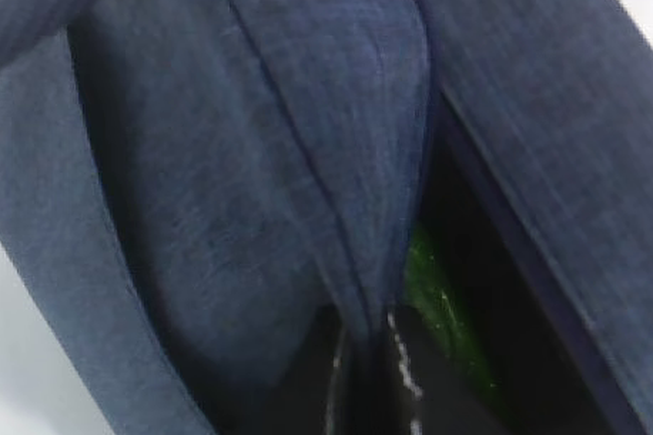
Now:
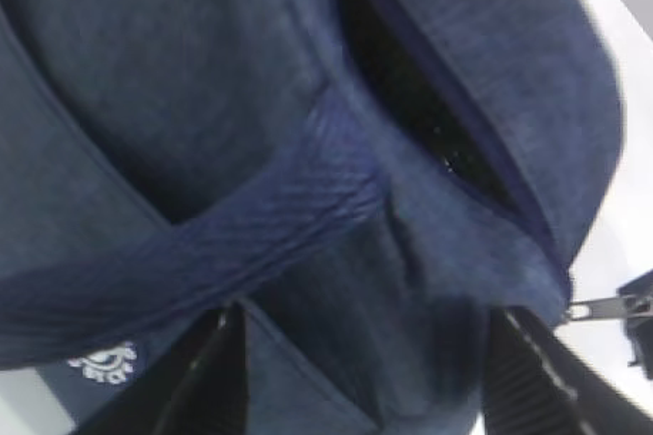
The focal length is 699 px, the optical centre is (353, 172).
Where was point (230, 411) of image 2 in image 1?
on the gripper
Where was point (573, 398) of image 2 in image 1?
on the gripper
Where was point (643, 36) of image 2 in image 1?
out of view
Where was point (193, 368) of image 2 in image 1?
on the gripper
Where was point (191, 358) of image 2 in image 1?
on the gripper
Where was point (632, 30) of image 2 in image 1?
out of view
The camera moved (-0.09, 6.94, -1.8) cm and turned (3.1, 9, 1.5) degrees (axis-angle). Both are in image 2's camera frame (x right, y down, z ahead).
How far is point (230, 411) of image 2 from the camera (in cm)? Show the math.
Same point in image 1: it moves with the camera, so can't triangulate
Depth ≈ 12.3 cm
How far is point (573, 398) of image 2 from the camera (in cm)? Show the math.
Same point in image 1: it moves with the camera, so can't triangulate
Depth ≈ 9.4 cm
